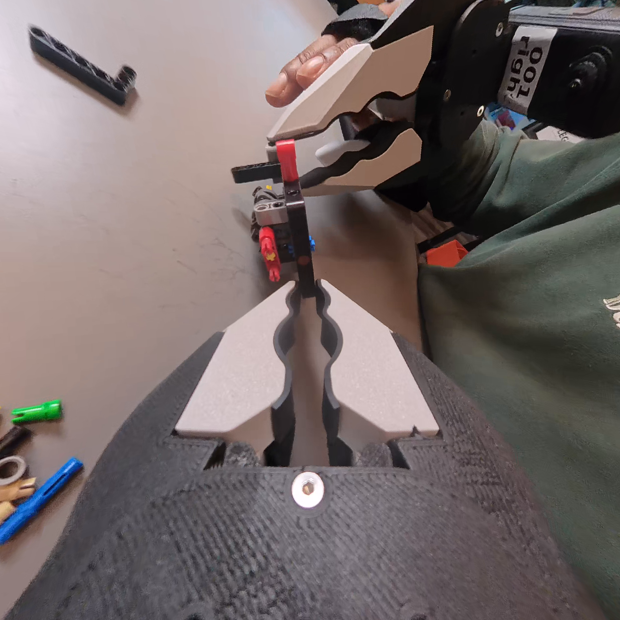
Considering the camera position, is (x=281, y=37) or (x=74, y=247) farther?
(x=281, y=37)

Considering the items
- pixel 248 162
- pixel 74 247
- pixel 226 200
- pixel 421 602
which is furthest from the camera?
pixel 248 162

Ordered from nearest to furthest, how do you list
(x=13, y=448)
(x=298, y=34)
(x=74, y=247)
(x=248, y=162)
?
1. (x=13, y=448)
2. (x=74, y=247)
3. (x=248, y=162)
4. (x=298, y=34)

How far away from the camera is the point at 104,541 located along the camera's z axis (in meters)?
0.044

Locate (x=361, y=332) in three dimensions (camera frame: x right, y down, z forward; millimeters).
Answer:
(18, 8, 96)

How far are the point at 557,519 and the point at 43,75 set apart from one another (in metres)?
0.391

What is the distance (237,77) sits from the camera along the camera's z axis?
22.5 centimetres

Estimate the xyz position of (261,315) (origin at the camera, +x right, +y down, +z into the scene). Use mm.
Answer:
(-19, 2, 104)

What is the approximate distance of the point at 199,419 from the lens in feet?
0.218

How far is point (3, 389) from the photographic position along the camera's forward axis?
90 mm

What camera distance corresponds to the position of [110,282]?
12.0cm

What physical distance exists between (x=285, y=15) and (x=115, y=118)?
1.051ft

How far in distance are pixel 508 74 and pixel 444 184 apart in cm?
18.1

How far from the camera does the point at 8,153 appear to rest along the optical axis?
0.359 ft

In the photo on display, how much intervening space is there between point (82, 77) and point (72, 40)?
0.026 metres

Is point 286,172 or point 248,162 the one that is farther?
point 248,162

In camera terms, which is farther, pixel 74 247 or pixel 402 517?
pixel 74 247

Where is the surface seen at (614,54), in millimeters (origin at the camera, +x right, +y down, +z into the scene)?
(134, -113, 117)

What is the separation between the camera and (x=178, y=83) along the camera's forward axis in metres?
0.179

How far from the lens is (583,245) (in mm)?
228

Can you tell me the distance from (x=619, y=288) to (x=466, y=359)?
4.64 inches

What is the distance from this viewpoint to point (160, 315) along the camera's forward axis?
130mm

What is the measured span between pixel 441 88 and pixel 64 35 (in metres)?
0.210
